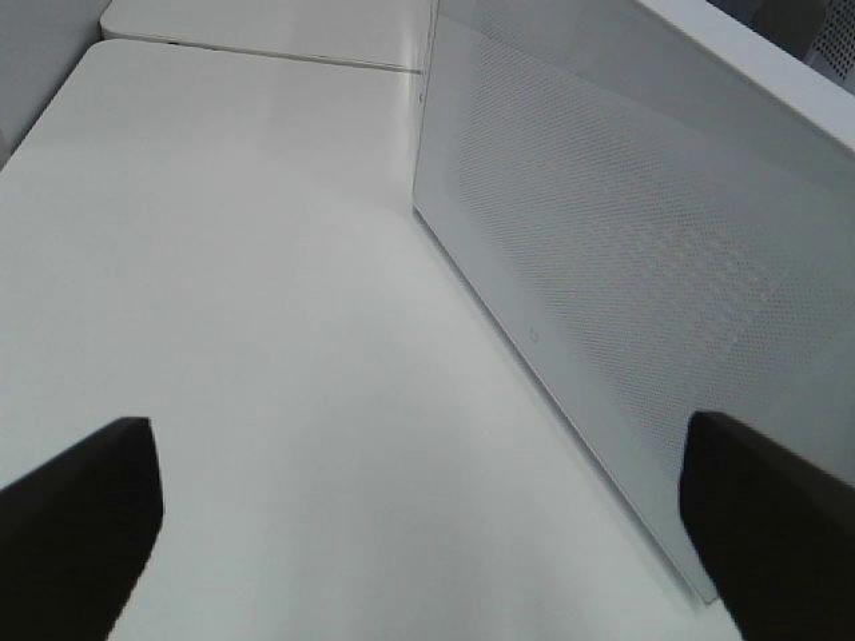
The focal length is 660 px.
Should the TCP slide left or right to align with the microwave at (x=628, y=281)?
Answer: Right.
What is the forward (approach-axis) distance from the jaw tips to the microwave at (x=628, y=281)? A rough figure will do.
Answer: 8in.
